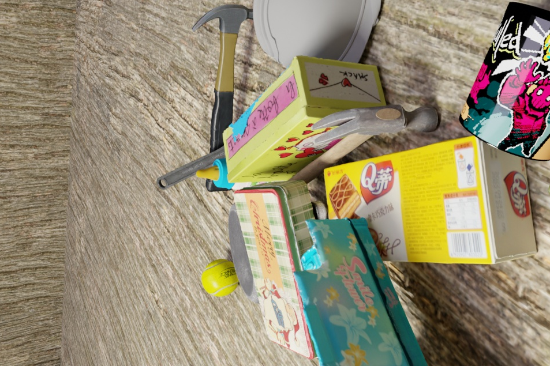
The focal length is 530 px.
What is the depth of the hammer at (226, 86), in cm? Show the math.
Edges: (240, 5), (211, 151)
True span across the line of sight ≈ 25.1 cm
Span in pixels = √((240 - 211)² + (151 - 5)²) = 149 px
Distance = focal length × true span / span in pixels = 530 × 25.1 / 149 = 89.3 cm
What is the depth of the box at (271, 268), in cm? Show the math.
Edges: (274, 182), (309, 358)
True span across the line of sight ≈ 21.8 cm
Span in pixels = √((309 - 274)² + (358 - 182)²) = 179 px
Distance = focal length × true span / span in pixels = 530 × 21.8 / 179 = 64.5 cm
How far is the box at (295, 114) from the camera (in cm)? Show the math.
Edges: (228, 181), (376, 67)
True span across the line of sight ≈ 23.5 cm
Span in pixels = √((376 - 228)² + (181 - 67)²) = 187 px
Distance = focal length × true span / span in pixels = 530 × 23.5 / 187 = 66.6 cm
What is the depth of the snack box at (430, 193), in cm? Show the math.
Edges: (328, 217), (528, 187)
True span across the line of sight ≈ 20.5 cm
Span in pixels = √((528 - 328)² + (217 - 187)²) = 202 px
Distance = focal length × true span / span in pixels = 530 × 20.5 / 202 = 53.8 cm
